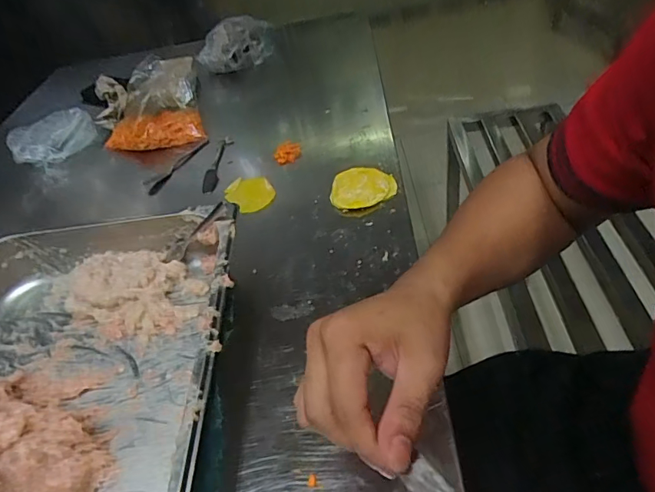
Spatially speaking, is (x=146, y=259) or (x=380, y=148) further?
(x=380, y=148)

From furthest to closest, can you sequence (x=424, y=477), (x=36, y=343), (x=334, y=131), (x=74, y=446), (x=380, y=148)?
(x=380, y=148), (x=334, y=131), (x=36, y=343), (x=74, y=446), (x=424, y=477)

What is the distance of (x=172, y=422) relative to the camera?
411mm

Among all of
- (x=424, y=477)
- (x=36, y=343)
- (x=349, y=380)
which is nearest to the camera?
(x=424, y=477)

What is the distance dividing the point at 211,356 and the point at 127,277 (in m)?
0.19

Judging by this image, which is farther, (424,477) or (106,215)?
(106,215)

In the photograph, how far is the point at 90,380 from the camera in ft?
1.48

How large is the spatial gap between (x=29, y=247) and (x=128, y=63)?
81.4 cm

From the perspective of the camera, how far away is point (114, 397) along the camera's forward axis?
439 millimetres

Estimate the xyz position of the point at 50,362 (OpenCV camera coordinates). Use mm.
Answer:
(-285, 120, 480)

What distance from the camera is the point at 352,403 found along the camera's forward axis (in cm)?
25.6

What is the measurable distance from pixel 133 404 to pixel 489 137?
39.07 inches

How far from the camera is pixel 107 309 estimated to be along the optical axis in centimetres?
50.0

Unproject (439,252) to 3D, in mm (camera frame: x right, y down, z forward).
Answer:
(85, 5, 355)

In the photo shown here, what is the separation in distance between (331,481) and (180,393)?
0.528 ft

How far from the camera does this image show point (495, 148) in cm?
114.5

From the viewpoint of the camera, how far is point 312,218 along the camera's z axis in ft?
1.94

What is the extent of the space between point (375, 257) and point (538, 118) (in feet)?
2.67

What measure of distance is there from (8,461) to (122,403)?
0.319 feet

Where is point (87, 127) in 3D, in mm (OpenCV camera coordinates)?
(-409, -202, 795)

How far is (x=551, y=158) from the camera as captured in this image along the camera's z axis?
0.40m

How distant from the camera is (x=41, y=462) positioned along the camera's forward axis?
0.36 metres

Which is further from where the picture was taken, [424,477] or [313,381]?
[313,381]
